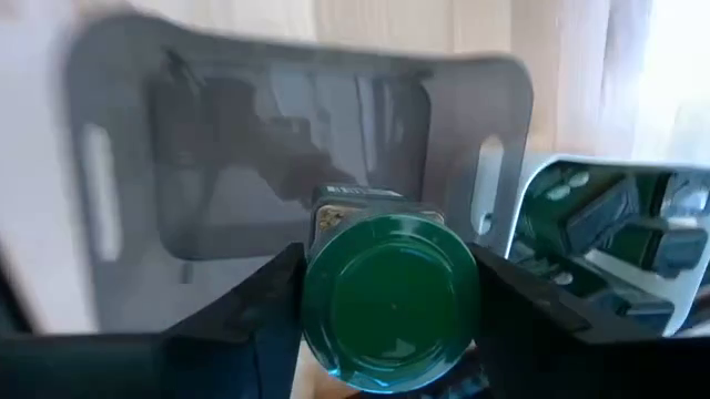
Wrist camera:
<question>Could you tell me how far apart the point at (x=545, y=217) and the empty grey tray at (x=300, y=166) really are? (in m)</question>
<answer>about 0.156m</answer>
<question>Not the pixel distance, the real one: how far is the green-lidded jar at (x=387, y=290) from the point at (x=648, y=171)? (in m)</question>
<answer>about 0.239m</answer>
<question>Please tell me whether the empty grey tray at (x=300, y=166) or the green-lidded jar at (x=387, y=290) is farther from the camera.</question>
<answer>the empty grey tray</answer>
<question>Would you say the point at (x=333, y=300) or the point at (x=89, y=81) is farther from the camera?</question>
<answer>the point at (x=89, y=81)</answer>
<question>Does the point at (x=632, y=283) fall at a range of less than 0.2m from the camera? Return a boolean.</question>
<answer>false</answer>
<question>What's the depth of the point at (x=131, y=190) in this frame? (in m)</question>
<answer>about 0.204m</answer>
